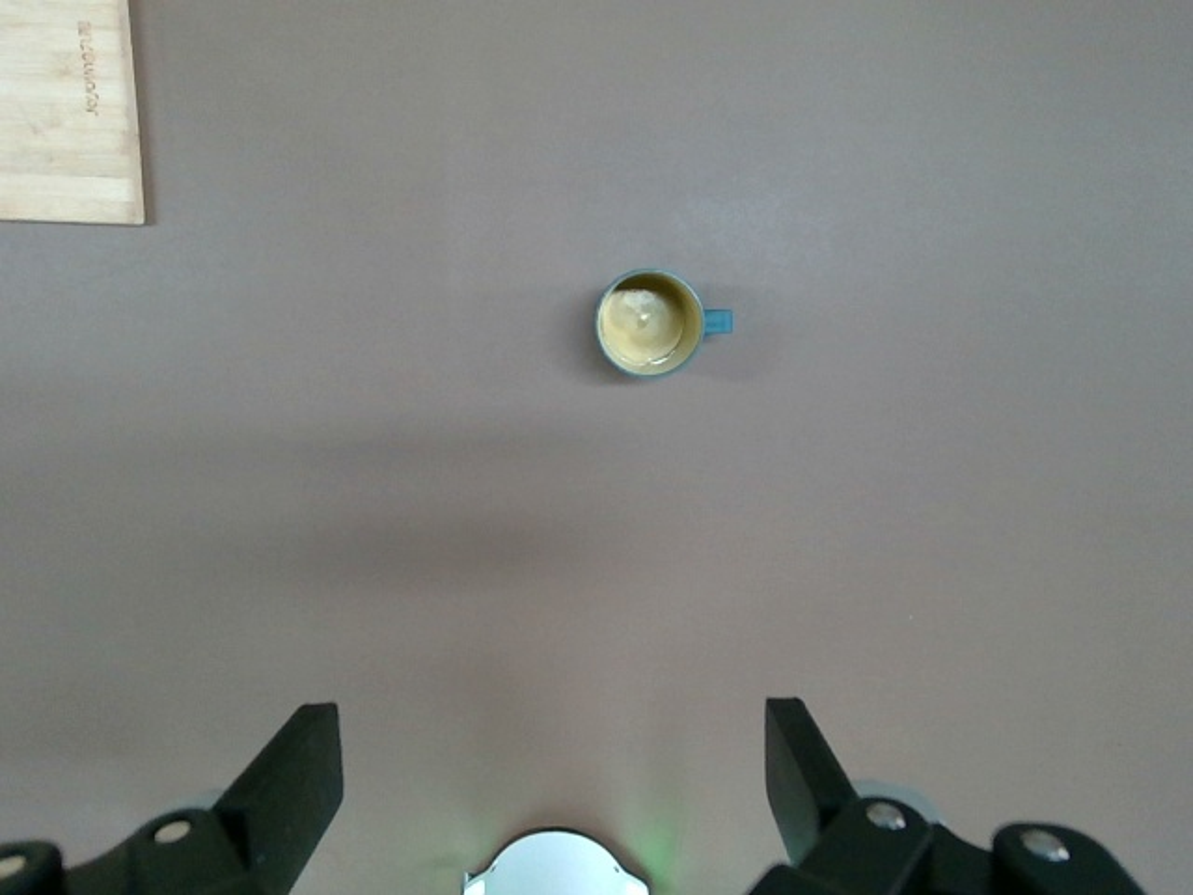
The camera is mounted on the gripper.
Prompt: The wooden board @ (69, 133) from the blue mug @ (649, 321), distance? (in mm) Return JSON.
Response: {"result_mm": 510}

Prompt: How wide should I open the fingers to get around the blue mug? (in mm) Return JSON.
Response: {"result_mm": 91}

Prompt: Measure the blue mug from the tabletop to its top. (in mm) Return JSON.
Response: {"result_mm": 37}

